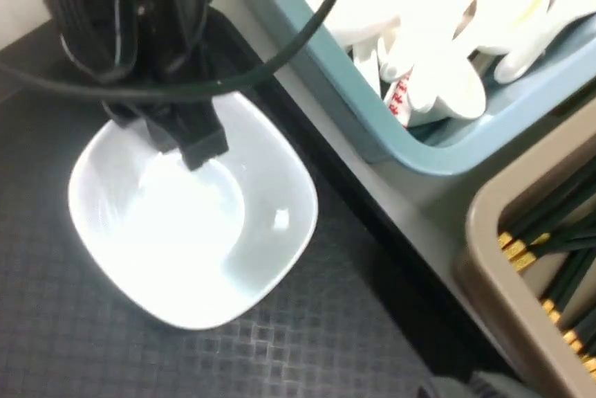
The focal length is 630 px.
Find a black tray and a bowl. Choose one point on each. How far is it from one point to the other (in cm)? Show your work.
Black tray: pixel (23, 392), depth ≈ 33.1 cm
Bowl: pixel (195, 236), depth ≈ 35.3 cm
Difference across the image ≈ 12.2 cm
Depth difference = 35.3 - 33.1 = 2.2 cm
Straight-line distance = √(difference across the image² + depth difference²) = √(12.2² + 2.2²) = 12.4 cm
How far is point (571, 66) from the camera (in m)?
0.32
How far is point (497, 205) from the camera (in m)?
0.30
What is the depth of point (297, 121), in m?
0.37
